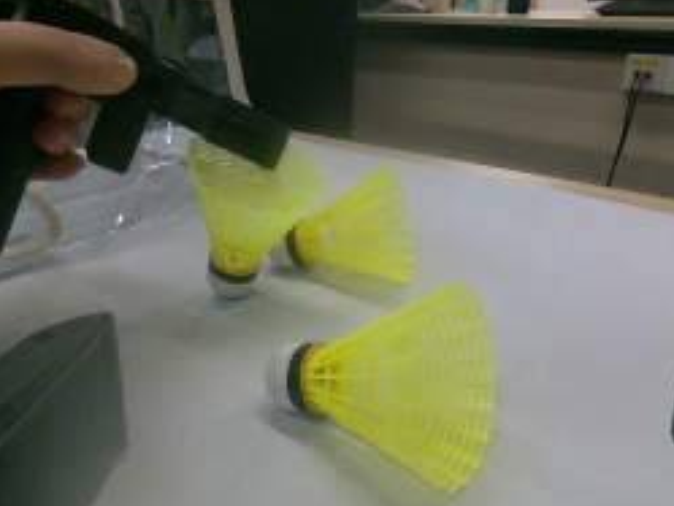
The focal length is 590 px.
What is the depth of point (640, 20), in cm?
133.7
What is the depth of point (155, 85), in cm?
23.7
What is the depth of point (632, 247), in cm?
35.4
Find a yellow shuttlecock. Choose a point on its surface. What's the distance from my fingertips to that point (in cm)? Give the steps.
Where the fingertips would meet: at (392, 339), depth: about 11.2 cm
Yellow shuttlecock: at (355, 388), depth: about 19.6 cm
Ahead = object depth - fingertip depth = 19.6 - 11.2 = 8.4 cm
Right of the fingertips: about -0.5 cm
Down from the fingertips: about 2.3 cm
Distance = sqrt(ahead^2 + right^2 + down^2) = sqrt(8.4^2 + (-0.5)^2 + 2.3^2) = 8.7 cm
